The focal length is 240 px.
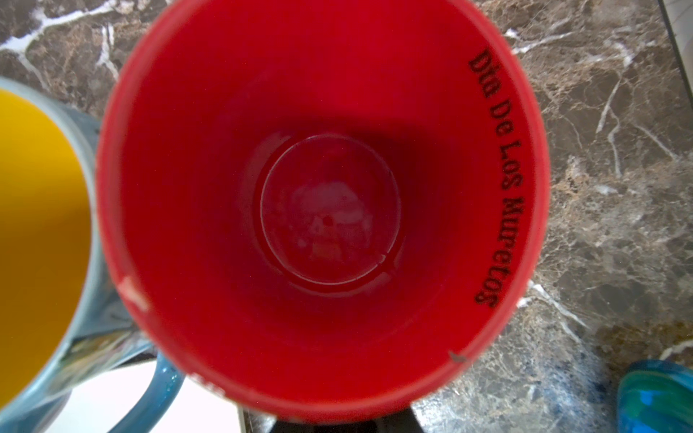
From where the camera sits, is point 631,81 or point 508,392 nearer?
point 508,392

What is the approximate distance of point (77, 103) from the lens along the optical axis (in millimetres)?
183

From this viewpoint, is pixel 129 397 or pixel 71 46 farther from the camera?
pixel 71 46

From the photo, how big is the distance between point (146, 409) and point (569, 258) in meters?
0.271

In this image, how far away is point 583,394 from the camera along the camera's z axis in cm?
16.4

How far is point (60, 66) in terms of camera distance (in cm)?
18.5

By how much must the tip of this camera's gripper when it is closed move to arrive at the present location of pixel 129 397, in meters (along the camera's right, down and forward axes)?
(-0.143, 0.063, 0.066)

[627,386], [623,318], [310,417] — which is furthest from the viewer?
[623,318]

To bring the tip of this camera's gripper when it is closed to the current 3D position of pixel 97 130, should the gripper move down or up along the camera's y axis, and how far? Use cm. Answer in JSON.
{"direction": "up", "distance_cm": 7.3}

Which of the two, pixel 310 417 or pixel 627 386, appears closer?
pixel 310 417

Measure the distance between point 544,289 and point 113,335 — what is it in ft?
0.754

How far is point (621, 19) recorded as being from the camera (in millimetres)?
190

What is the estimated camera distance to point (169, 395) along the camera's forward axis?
5.04 inches

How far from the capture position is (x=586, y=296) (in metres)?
0.170

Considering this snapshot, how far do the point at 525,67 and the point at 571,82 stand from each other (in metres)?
0.036

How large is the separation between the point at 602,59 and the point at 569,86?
3.5 cm

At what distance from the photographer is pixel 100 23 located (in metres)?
0.189

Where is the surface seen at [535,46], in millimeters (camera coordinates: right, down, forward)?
(148, -123, 188)

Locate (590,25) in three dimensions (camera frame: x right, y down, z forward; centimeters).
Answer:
(19.2, -14.0, 19.0)

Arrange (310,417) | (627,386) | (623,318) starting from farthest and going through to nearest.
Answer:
1. (623,318)
2. (627,386)
3. (310,417)

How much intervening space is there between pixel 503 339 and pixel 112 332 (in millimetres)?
207

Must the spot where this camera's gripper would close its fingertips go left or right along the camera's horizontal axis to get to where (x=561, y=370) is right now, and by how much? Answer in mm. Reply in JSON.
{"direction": "right", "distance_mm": 149}

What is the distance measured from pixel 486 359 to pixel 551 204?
11.4 centimetres

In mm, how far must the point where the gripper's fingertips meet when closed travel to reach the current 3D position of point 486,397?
136

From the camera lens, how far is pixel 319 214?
0.438 ft

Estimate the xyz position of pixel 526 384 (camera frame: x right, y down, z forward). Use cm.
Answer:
(12.3, 10.8, 16.5)

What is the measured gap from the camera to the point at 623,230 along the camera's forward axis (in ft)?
0.573
